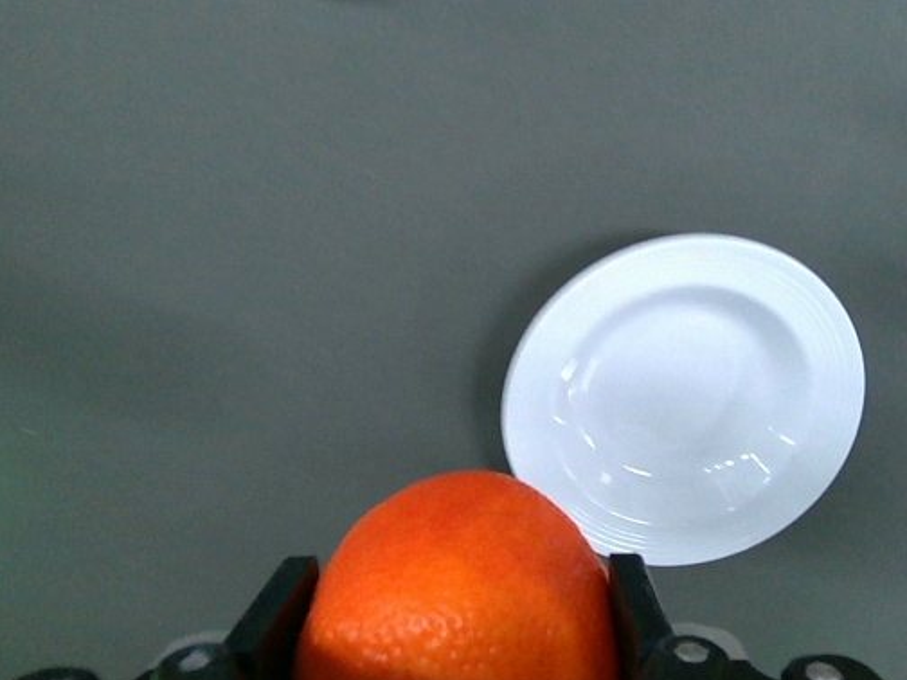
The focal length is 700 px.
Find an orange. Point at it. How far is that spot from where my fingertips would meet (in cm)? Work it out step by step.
Where the fingertips would meet: pixel (465, 614), depth: about 16.4 cm
Orange: pixel (457, 648), depth: about 12.6 cm
Ahead = object depth - fingertip depth = 12.6 - 16.4 = -3.8 cm
Right of the fingertips: about 0.1 cm
Down from the fingertips: about -0.9 cm
Straight-line distance = sqrt(ahead^2 + right^2 + down^2) = sqrt((-3.8)^2 + 0.1^2 + (-0.9)^2) = 3.9 cm
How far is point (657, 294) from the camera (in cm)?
40.5
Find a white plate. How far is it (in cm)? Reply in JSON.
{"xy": [686, 384], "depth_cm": 44.6}
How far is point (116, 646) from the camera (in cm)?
50.7
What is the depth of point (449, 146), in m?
0.40
